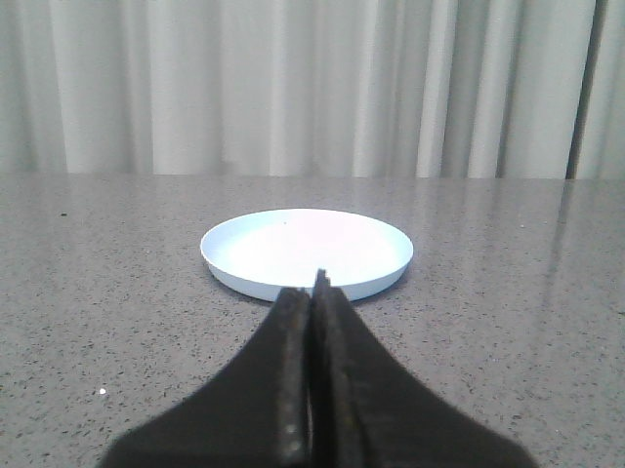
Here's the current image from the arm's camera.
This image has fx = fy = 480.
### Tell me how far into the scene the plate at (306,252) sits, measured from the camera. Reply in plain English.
17.8 in.

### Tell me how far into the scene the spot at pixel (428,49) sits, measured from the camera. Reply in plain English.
28.6 in.

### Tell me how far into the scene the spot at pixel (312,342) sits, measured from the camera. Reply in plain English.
4.3 in.

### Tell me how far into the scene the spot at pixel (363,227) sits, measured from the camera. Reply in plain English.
19.1 in.

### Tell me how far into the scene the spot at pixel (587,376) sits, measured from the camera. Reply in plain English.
11.1 in.

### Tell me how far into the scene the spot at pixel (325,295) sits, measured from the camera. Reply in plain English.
4.5 in.

